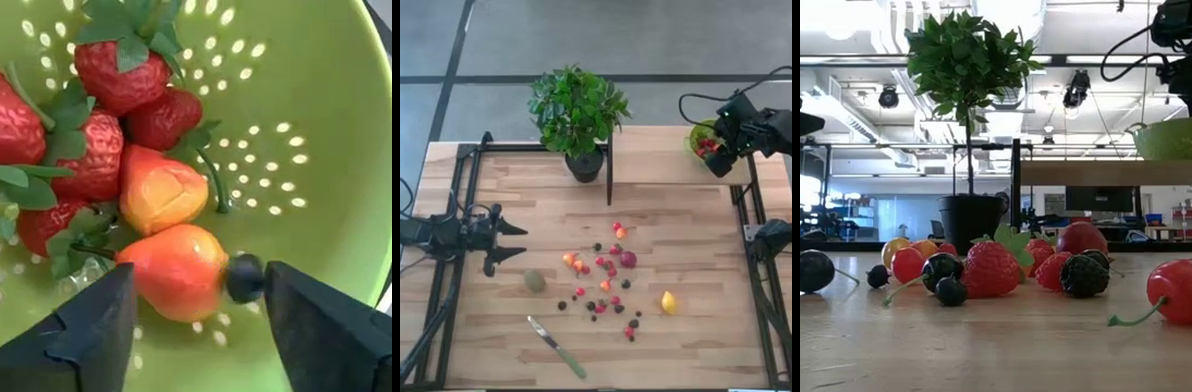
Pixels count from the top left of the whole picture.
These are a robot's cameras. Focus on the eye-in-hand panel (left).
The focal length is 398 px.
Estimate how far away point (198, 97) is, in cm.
15.5
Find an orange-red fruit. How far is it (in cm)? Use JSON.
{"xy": [174, 269], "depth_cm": 12.1}
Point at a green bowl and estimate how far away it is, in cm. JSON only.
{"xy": [333, 182], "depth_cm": 13.2}
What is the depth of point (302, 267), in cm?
13.5
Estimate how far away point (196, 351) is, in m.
0.14
